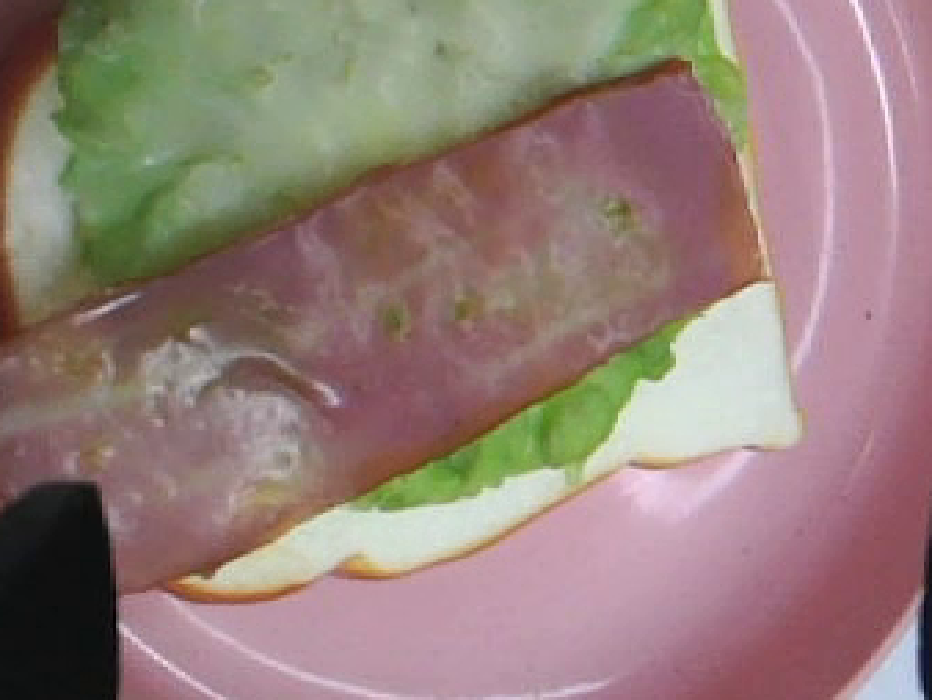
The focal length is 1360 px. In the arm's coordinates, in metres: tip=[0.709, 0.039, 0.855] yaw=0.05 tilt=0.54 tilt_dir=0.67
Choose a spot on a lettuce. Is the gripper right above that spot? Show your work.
Lettuce: at (343, 1)
Where the gripper would land: (242, 399)
Error right in the image ≈ 0.017 m
Error up in the image ≈ 0.058 m
Image right, in the arm's axes = (cos(yaw), sin(yaw)) = (cos(0.05), sin(0.05)) = (0.999, 0.050)
Image up, in the arm's axes = (-sin(yaw), cos(yaw)) = (-0.050, 0.999)
Move = error right × image right + error up × image up = 0.017 × (0.999, 0.050) + 0.058 × (-0.050, 0.999) = (0.014, 0.059) m
Goal = tip + move = (0.709, 0.039) + (0.014, 0.059) = (0.723, 0.098) m
Length of the move = √(0.014² + 0.059²) = 0.061 m
Lined up (within 0.02 m)? 0.061 ≥ 0.02, so no
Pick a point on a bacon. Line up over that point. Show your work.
Bacon: at (368, 321)
Where the gripper would land: (242, 399)
Error right in the image ≈ 0.019 m
Error up in the image ≈ 0.011 m
Image right, in the arm's axes = (cos(yaw), sin(yaw)) = (cos(0.05), sin(0.05)) = (0.999, 0.050)
Image up, in the arm's axes = (-sin(yaw), cos(yaw)) = (-0.050, 0.999)
Move = error right × image right + error up × image up = 0.019 × (0.999, 0.050) + 0.011 × (-0.050, 0.999) = (0.018, 0.012) m
Goal = tip + move = (0.709, 0.039) + (0.018, 0.012) = (0.727, 0.051) m
Length of the move = √(0.018² + 0.012²) = 0.022 m
Lined up to begin with (within 0.02 m)? 0.022 ≥ 0.02, so no
